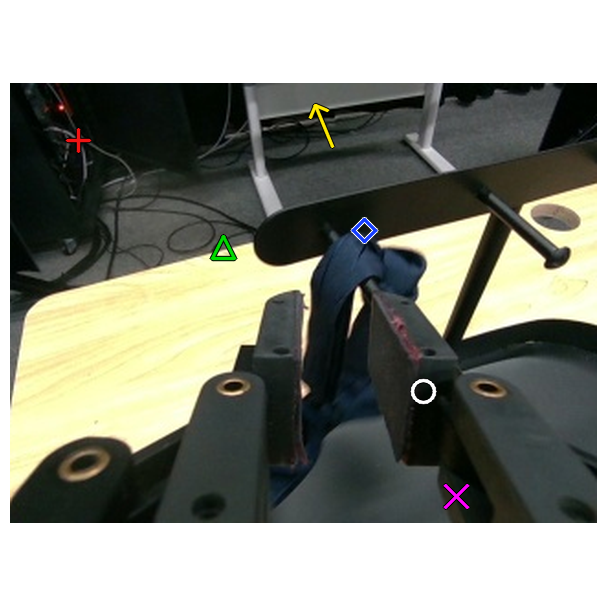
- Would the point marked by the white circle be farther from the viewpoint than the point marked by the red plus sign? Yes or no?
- No
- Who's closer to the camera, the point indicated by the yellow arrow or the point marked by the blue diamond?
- The point marked by the blue diamond
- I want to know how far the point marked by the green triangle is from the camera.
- 53.8 inches
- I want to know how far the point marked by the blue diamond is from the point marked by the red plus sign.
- 66.2 inches
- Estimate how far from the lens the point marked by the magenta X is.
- 2.6 inches
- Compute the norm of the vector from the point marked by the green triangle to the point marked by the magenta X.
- 53.3 inches
